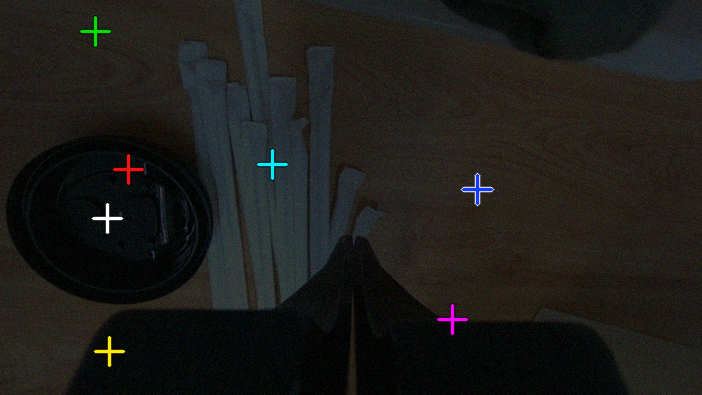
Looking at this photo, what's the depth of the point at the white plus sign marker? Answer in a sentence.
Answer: It's 19.3 cm away.
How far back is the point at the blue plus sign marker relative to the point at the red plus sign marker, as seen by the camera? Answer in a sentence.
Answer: The point at the blue plus sign marker is 5.4 cm farther back.
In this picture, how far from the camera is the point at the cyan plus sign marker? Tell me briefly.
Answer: Close to 20.8 cm.
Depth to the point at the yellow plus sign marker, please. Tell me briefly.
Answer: About 3.1 cm.
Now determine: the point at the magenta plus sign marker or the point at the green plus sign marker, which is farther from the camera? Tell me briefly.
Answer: the point at the magenta plus sign marker
